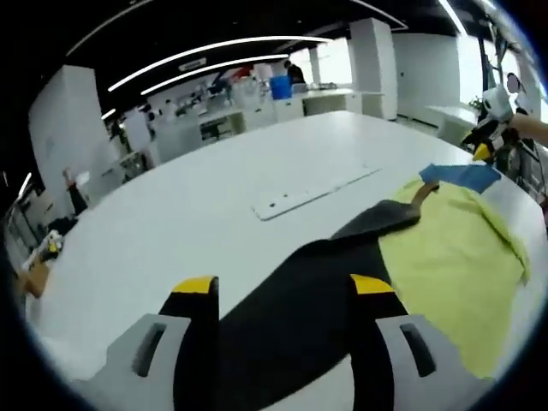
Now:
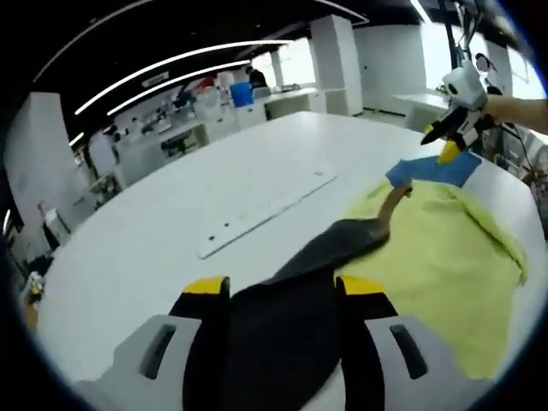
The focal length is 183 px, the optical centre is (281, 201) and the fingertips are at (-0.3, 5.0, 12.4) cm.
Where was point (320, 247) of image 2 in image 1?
[370, 216]
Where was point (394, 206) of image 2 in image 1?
[424, 198]
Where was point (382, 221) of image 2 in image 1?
[414, 206]
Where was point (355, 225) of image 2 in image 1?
[396, 205]
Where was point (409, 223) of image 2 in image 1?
[435, 213]
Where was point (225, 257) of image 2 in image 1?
[285, 221]
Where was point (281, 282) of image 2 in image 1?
[338, 240]
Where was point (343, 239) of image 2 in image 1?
[388, 212]
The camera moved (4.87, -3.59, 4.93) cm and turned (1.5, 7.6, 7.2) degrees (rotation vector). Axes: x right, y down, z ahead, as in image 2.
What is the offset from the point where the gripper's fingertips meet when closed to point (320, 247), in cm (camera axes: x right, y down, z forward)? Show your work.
Same point in image 1: (370, 216)
Lens distortion: too large to triangulate
Estimated depth ~ 19.5 cm
Right of the camera ~ 4.3 cm
Down from the camera ~ 5.1 cm
From the fingertips = (right, down, depth) - fingertips = (4.3, 5.1, 19.5) - (-0.3, 5.0, 12.4) = (4.6, 0.1, 7.1) cm
Between the fingers? no
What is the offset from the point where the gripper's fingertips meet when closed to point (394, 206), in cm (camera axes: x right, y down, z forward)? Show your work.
Same point in image 1: (424, 198)
Lens distortion: too large to triangulate
Estimated depth ~ 23.2 cm
Right of the camera ~ 16.6 cm
Down from the camera ~ 0.8 cm
From the fingertips = (right, down, depth) - fingertips = (16.6, 0.8, 23.2) - (-0.3, 5.0, 12.4) = (16.9, -4.2, 10.8) cm
Between the fingers? no
